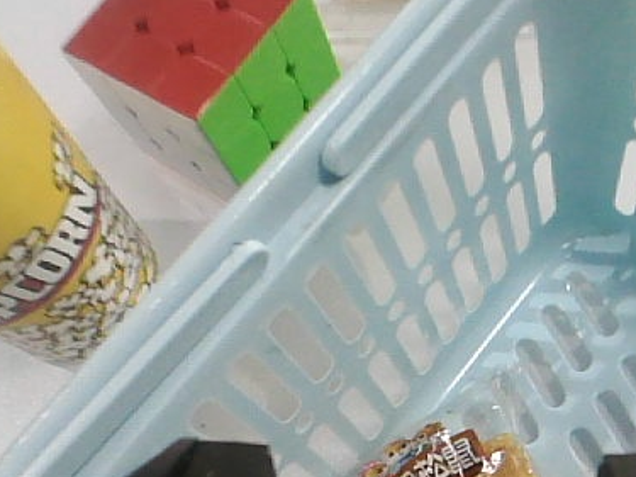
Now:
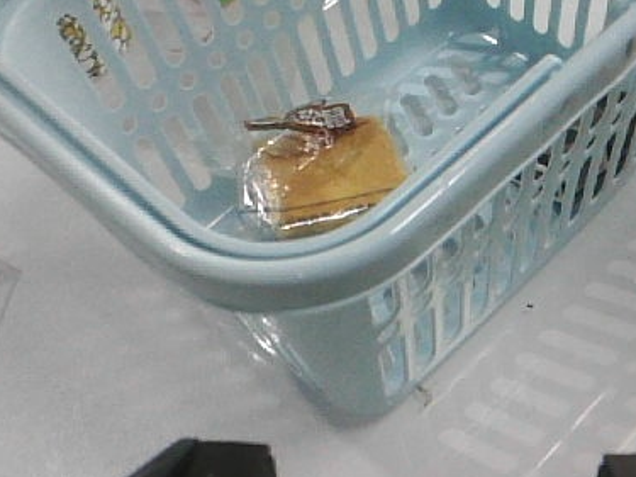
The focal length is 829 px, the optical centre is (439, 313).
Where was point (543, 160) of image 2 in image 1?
out of view
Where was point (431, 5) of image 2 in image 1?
[544, 220]
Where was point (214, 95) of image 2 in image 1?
[303, 456]
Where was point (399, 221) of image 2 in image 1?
out of view
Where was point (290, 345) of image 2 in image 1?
out of view
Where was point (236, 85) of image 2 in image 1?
[327, 429]
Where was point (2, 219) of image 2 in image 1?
out of view
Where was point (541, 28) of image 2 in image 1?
out of view
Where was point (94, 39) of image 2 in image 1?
out of view
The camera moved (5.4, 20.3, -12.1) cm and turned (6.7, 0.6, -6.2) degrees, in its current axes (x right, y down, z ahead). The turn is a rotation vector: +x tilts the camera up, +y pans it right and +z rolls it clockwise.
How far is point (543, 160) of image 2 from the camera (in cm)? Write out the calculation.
Same point in image 1: out of view, so can't triangulate
Depth by eye ~ 36.1 cm
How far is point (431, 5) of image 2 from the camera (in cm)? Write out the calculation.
Same point in image 1: (544, 220)
Lens distortion: small
With the camera's turn undone = (544, 220) rotated by (-6.7, -0.6, 6.2) degrees = (539, 329)
Disparity in y = 329 - 5 = 324 px
Pixels from centre = 329 - 313 = 16 px
Depth = (focal length * move down - pixels from centre * move ahead) / disparity = (829 * 20.3 - 16 * (-12.1)) / 324 = (16828.7 - (-193.6)) / 324 = 17022.3 / 324 = 52.5 cm
